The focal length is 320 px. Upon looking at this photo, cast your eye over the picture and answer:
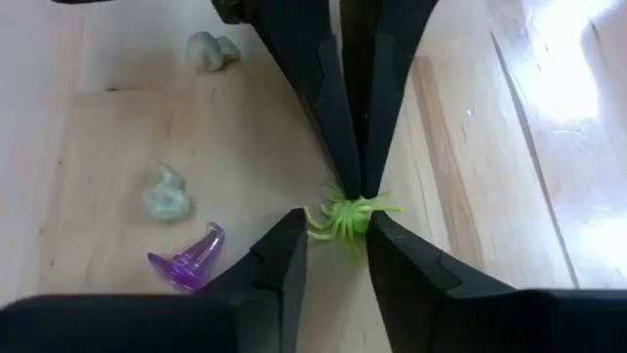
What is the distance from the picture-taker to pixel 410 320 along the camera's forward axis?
7.1 centimetres

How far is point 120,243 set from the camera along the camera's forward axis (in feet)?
0.274

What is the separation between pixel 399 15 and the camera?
75mm

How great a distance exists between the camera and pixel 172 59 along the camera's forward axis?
10.4cm

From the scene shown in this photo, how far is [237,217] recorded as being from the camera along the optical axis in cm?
9.0

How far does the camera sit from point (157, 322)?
34 mm

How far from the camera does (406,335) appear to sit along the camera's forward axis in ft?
0.241

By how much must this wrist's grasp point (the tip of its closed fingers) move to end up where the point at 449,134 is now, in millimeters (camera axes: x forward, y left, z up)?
(1, -37, 33)

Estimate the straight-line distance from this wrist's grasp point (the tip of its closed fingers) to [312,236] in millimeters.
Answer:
19

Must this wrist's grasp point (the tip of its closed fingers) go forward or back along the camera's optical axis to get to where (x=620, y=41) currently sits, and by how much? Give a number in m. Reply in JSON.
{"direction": "forward", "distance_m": 0.024}

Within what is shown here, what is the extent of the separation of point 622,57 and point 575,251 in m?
0.089

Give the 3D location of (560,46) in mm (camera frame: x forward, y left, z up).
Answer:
(129, -102, 53)

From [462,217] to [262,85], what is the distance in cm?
7.9

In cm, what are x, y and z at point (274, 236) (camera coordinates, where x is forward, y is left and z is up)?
(8.3, 1.0, -1.6)

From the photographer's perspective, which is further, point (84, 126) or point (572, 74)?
point (572, 74)

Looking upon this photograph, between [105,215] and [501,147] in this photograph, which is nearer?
[105,215]

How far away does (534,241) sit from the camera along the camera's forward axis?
0.104 meters

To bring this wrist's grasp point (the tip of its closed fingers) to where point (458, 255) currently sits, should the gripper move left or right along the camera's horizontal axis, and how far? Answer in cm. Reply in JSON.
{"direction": "right", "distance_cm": 3.6}

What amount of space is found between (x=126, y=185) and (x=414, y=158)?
8.8 centimetres

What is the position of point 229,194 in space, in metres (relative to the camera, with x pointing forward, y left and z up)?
(0.091, 0.023, -0.006)

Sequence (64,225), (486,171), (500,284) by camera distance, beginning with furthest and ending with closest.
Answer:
(486,171), (64,225), (500,284)

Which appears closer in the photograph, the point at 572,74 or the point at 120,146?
the point at 120,146

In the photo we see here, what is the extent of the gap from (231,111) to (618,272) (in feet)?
0.452

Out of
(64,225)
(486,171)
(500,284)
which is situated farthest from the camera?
(486,171)

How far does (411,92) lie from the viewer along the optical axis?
0.114m

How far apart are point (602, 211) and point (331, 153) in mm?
101

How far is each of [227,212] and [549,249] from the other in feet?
0.342
